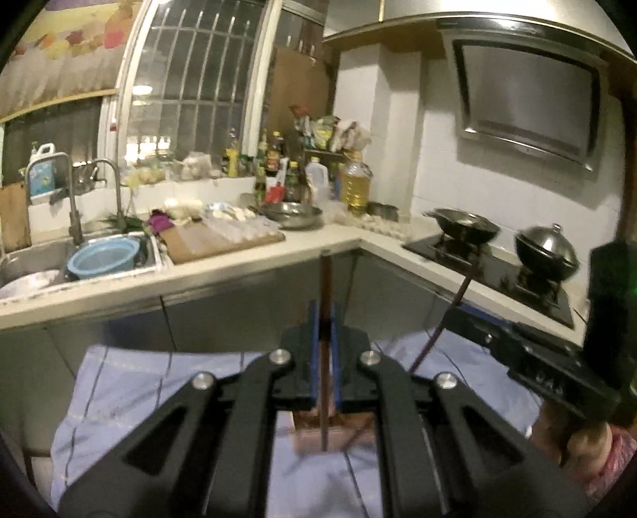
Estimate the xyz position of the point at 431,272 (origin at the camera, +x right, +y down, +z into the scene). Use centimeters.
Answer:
(37.8, 4.6, 77.0)

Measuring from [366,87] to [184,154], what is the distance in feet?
3.35

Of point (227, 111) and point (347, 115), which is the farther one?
point (347, 115)

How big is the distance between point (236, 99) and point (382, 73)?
0.81 metres

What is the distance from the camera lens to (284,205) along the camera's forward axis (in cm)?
105.9

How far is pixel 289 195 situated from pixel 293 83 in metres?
0.67

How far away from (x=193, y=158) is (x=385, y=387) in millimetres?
1125

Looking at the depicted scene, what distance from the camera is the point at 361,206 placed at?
1.19 m

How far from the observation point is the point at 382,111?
3.719 feet

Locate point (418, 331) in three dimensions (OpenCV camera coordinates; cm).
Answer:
(37.5, 27.4, 85.0)

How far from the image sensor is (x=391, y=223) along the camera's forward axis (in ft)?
3.70

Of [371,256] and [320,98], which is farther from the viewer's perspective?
[320,98]

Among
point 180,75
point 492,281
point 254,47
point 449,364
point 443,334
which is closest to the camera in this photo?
point 449,364

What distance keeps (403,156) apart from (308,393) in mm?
1350

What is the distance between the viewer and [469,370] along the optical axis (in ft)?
1.59

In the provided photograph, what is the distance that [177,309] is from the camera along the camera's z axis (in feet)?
1.87

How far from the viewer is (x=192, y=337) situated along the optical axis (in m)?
0.62

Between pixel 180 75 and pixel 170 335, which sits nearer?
pixel 170 335

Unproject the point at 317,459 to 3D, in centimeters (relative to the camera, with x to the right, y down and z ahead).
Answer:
(-0.4, 31.9, 29.6)

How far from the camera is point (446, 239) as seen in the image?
100.0cm

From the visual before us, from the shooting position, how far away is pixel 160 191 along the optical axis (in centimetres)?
84.8

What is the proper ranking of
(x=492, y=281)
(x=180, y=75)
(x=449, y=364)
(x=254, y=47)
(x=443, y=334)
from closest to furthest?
(x=449, y=364), (x=443, y=334), (x=492, y=281), (x=180, y=75), (x=254, y=47)

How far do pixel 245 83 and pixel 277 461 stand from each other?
1.57 meters
